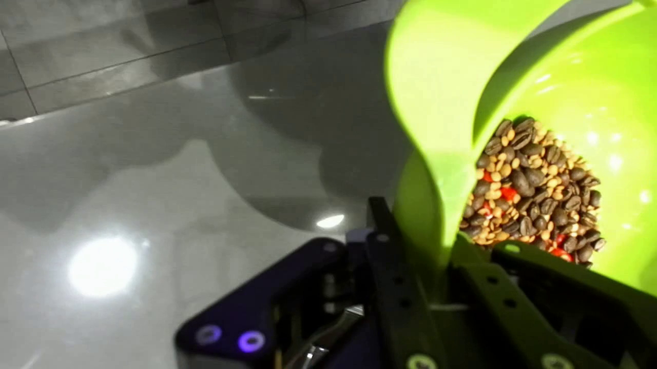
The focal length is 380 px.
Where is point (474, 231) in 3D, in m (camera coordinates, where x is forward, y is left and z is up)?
(0.204, -0.078, -0.025)

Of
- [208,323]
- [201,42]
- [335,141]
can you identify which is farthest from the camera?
[201,42]

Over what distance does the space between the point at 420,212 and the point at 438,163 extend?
23mm

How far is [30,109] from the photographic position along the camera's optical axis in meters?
1.13

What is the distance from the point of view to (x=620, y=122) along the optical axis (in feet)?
0.67

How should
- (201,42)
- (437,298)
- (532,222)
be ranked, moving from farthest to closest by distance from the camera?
(201,42) → (532,222) → (437,298)

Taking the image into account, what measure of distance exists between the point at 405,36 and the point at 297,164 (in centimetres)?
25.0

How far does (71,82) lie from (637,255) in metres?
1.36

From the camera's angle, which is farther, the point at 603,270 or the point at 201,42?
the point at 201,42

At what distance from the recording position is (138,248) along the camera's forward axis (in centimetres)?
34.1

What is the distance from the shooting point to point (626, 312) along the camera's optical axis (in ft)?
0.31

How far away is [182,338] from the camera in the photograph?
0.08 meters

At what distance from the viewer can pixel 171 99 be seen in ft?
1.06

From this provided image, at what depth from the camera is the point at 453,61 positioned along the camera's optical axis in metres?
0.11

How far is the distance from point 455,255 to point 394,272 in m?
0.03

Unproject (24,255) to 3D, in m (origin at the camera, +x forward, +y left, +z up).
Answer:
(0.329, 0.266, -0.061)

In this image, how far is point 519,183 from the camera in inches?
8.10

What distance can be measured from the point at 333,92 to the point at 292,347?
270 millimetres

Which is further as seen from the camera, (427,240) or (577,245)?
(577,245)

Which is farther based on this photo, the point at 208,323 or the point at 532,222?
the point at 532,222

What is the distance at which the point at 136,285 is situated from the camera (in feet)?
1.14

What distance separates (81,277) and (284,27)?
3.341ft

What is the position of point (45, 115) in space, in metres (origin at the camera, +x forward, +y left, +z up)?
(0.312, 0.234, 0.058)
